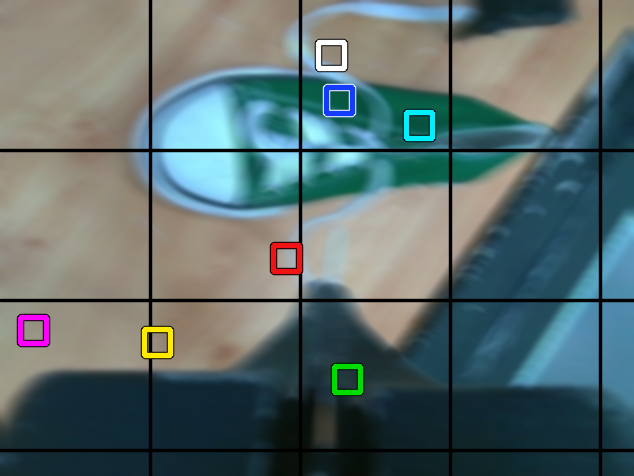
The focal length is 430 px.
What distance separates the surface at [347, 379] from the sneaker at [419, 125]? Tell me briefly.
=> Straight line: 24.2 centimetres.
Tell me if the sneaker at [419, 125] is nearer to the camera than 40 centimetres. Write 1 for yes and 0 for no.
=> 1
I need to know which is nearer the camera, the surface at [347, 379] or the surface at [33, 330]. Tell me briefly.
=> the surface at [347, 379]
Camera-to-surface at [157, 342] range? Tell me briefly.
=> About 29.7 centimetres from the camera.
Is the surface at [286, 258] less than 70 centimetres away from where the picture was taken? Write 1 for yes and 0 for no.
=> 1
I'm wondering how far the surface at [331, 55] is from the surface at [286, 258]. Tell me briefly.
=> roughly 15.0 centimetres
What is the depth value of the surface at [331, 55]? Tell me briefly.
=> Looks like 30.7 centimetres.
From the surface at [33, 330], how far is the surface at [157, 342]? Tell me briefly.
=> Straight line: 7.4 centimetres.
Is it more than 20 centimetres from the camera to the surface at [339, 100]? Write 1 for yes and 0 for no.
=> 1
